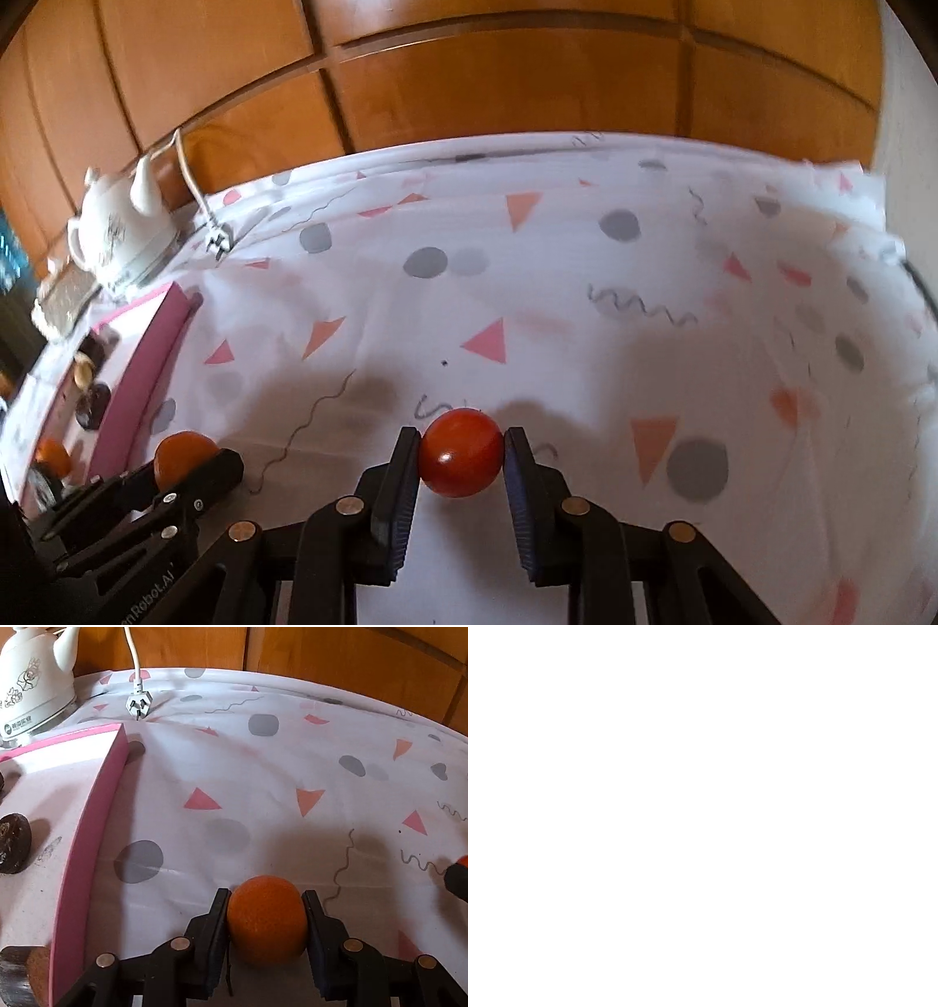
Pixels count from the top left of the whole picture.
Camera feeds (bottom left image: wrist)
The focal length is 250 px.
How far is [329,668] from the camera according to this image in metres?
0.334

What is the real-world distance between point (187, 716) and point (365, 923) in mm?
255

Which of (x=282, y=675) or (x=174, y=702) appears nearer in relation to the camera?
(x=174, y=702)

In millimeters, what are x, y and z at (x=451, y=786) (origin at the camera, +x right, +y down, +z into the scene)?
(276, -44, 232)

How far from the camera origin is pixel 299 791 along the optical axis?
0.198 meters

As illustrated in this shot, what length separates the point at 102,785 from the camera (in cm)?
15.0

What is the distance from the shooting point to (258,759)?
0.222 metres

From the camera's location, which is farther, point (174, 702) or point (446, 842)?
point (174, 702)

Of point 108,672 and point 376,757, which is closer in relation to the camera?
point 376,757

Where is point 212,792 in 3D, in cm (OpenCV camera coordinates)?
(-1.6, -1.8, 18.6)

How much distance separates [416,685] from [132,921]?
0.505 metres

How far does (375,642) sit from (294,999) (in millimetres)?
456

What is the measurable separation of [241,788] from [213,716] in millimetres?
113

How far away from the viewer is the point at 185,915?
118 millimetres

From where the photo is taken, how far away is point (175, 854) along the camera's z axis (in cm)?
14.5

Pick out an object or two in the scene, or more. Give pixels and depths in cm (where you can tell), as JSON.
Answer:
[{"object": "tray", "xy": [87, 839], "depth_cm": 12.3}, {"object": "cloth", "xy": [309, 757], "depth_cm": 23.4}, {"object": "white ceramic kettle", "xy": [28, 679]}]

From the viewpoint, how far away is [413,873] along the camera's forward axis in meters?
0.147

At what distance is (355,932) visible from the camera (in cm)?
11.5
